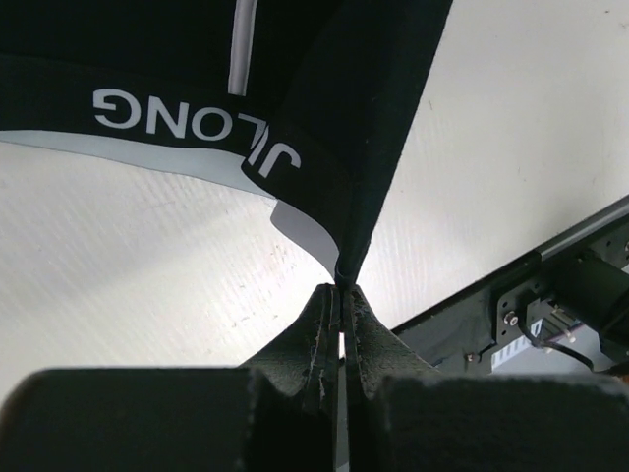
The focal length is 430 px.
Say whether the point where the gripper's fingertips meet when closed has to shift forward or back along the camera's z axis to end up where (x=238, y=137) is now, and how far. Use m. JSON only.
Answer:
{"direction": "forward", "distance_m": 0.079}

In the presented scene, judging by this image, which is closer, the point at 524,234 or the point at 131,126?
the point at 131,126

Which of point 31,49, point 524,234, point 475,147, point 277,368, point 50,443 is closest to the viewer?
point 50,443

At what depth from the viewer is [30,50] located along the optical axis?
18.5cm

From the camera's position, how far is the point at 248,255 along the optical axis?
26.4 cm

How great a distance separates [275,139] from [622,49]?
28.4 centimetres

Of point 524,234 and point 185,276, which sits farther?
point 524,234

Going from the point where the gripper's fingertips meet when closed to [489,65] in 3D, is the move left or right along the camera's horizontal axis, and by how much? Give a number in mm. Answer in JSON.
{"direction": "right", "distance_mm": 103}

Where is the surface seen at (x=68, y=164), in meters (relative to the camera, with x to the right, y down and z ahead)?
(-0.113, -0.033, 0.206)

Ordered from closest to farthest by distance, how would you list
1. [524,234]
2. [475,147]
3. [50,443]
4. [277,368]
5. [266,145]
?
[50,443]
[277,368]
[266,145]
[475,147]
[524,234]

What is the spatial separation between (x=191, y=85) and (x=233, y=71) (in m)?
0.021

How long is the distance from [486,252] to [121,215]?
276 mm

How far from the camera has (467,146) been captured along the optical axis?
0.291 meters

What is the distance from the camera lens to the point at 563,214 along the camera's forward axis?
0.372 metres

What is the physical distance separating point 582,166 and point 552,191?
0.035 meters

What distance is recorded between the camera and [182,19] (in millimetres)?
195

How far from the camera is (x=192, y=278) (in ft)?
0.839

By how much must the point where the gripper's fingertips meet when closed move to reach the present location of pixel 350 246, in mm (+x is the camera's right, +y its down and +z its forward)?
(4, -16, 6)

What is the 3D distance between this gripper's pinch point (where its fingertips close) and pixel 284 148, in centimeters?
9.8

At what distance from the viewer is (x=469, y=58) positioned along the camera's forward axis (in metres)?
0.259

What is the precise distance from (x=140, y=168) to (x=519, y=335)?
39.0 cm

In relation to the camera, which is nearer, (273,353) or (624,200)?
(273,353)

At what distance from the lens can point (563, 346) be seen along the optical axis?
1.472 feet

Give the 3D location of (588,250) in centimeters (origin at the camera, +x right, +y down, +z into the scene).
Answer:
(27.3, 1.4, 40.6)

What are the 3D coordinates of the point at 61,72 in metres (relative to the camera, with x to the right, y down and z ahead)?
(-0.108, -0.070, 0.190)

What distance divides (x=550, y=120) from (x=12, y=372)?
0.383m

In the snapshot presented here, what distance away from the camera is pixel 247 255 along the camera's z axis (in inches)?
10.36
